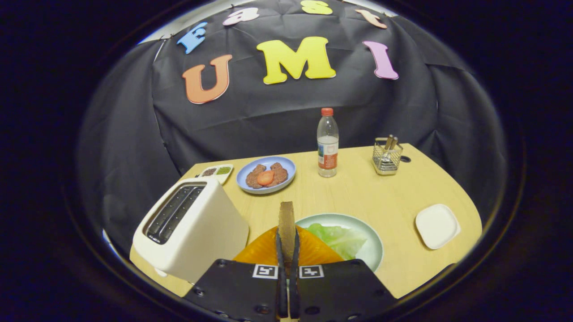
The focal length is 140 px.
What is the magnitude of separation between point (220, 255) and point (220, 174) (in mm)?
425

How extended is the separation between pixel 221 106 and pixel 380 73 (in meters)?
0.90

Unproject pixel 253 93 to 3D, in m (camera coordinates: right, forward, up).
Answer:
(-0.191, 0.630, 0.410)

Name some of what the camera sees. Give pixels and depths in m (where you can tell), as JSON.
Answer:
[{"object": "light wooden tabletop", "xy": [358, 192], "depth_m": 0.366}, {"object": "red cap", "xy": [327, 112], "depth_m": 0.362}, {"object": "small white condiment tray", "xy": [217, 172], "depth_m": 0.549}, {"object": "pale green round plate", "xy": [371, 241], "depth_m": 0.199}, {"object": "white rounded-square dish", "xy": [437, 225]}, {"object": "blue round plate", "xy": [288, 170], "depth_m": 0.503}]

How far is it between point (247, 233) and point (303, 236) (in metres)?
0.21

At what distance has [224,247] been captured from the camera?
17.1cm

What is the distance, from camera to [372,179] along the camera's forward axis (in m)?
0.41

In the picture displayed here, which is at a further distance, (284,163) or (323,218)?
(284,163)

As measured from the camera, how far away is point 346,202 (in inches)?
13.39

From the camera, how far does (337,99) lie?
62.9 cm

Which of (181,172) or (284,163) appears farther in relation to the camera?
(181,172)

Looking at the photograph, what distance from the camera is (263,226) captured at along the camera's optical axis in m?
0.30

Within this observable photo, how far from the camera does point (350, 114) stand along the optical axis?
0.67 metres

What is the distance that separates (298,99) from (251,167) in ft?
1.44

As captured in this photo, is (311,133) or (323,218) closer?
(323,218)

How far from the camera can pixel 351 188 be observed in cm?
38.7

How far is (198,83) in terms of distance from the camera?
562mm

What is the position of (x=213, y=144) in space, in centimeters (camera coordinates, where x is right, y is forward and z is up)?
(-44.3, 73.4, 12.8)
